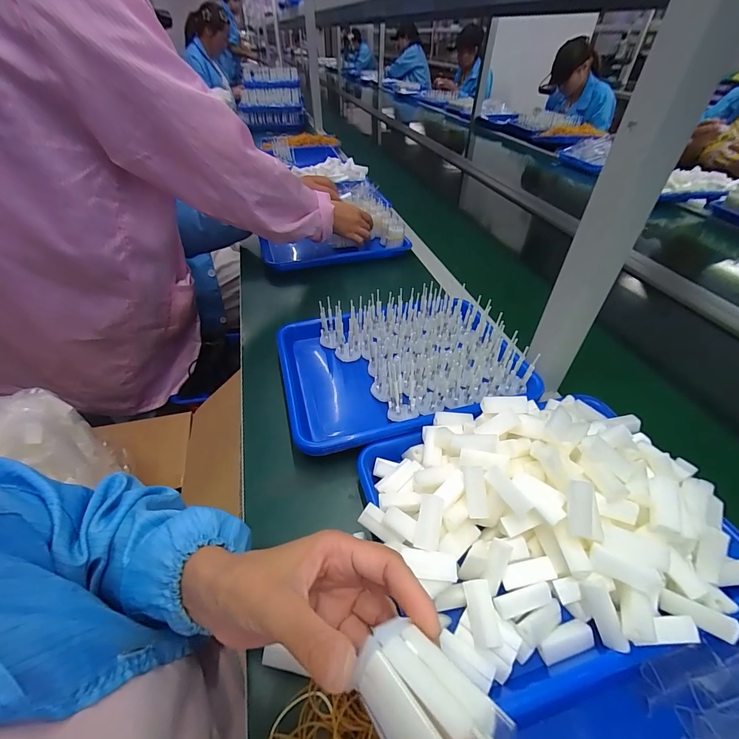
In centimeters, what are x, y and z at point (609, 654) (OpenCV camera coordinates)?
(18.5, 21.9, 27.4)

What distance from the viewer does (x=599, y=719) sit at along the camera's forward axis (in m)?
0.275

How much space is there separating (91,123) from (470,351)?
1.935 feet

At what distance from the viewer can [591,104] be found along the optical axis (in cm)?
193.8

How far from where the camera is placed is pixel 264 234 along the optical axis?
63.7cm

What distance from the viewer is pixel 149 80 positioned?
0.436m

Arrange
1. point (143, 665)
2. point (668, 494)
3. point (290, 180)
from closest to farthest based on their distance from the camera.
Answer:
point (143, 665)
point (668, 494)
point (290, 180)

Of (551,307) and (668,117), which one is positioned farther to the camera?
(551,307)

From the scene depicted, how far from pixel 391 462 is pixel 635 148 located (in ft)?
1.233

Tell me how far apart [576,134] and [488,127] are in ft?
1.938

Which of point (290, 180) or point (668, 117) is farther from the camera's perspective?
point (290, 180)

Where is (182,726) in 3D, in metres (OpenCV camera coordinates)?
(-0.141, 0.269, 0.269)

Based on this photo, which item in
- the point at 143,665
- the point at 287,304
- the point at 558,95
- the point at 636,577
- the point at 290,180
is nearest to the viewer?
the point at 143,665

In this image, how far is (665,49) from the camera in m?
0.273

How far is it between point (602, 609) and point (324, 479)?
0.283 meters

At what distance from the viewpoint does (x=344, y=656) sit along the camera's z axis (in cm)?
16.5

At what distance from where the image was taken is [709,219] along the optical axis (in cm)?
108.4

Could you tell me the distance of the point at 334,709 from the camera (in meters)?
0.262

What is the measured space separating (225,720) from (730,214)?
154.2cm

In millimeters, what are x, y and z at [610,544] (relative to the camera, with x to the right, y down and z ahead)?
(200, 145, 296)

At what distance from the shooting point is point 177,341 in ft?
2.626

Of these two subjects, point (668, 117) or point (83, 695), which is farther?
point (668, 117)

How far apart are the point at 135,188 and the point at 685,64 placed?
0.691 m
